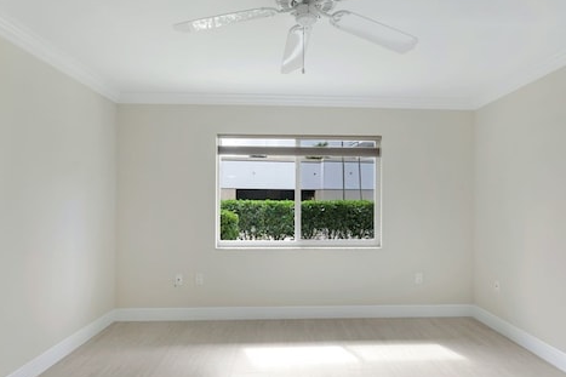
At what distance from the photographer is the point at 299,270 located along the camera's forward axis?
404 cm

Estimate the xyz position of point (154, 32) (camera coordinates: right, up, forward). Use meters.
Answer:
(-0.84, 1.03, 2.64)

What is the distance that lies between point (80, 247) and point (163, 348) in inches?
44.2

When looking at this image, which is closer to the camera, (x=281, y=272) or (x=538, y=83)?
(x=538, y=83)

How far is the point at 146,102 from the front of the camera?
4108mm

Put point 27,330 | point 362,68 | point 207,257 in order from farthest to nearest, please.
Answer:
point 207,257 → point 362,68 → point 27,330

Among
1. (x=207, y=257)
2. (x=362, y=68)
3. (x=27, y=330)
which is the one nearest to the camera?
(x=27, y=330)

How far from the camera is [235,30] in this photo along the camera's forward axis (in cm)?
256

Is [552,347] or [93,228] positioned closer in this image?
[552,347]

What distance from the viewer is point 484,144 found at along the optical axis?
3901 millimetres

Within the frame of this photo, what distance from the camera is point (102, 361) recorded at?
301cm

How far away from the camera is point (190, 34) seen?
105 inches

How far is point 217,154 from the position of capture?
415 cm

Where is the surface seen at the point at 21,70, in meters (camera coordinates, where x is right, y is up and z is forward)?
(-1.73, 0.78, 2.69)

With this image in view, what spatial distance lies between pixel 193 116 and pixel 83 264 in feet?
5.83

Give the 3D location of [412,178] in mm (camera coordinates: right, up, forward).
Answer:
(1418, 102, 4100)

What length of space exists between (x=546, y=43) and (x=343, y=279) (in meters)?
2.71

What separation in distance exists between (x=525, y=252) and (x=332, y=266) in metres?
1.81

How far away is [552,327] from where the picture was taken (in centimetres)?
280

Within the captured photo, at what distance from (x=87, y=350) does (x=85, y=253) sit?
2.69 feet

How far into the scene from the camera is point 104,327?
378cm

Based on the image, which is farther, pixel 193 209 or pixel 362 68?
pixel 193 209

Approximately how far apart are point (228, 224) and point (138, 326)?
135 centimetres
